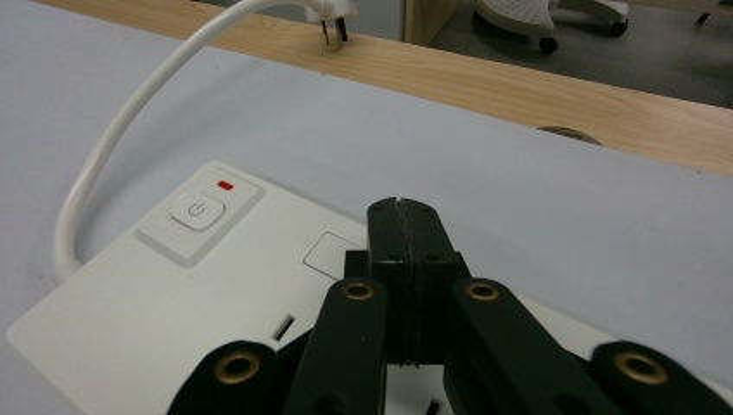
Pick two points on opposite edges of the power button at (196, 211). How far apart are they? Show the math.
Actual size ≈ 1.3 cm
Edge pixels: (188, 228), (205, 195)
Apparent size = √((205 − 188)² + (228 − 195)²) = 37 px
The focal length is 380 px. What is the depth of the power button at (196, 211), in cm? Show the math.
Distance from the camera = focal length × actual size / apparent size = 380 × 1.3 / 37 = 13.4 cm
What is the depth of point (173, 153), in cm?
19.0
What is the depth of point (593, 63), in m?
1.372
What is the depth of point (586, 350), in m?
0.078
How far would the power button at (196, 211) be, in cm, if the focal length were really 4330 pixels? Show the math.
Distance from the camera = focal length × actual size / apparent size = 4330 × 1.3 / 37 = 152.1 cm
